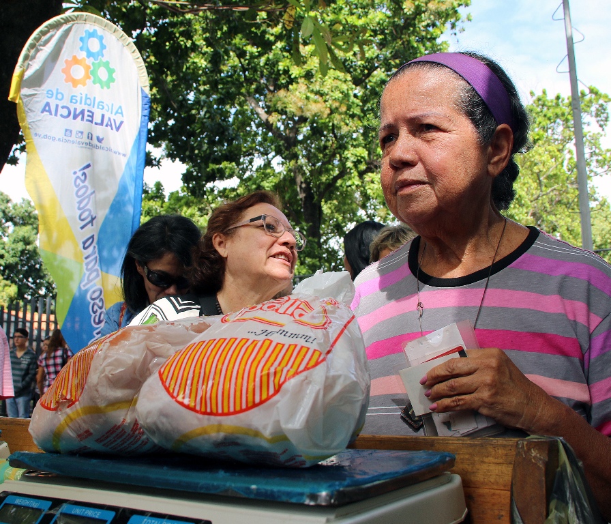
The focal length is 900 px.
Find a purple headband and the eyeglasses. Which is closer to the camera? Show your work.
Purple headband: at (477, 82), depth ≈ 114.7 cm
Eyeglasses: at (275, 229), depth ≈ 174.4 cm
Depths: 114.7 < 174.4
Answer: purple headband
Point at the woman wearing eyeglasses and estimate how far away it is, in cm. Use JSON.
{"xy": [237, 260], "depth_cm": 173.7}
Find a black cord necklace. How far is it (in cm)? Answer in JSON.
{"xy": [485, 286], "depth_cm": 112.8}
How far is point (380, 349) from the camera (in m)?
1.178
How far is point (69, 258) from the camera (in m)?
2.406
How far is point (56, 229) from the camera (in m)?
2.390
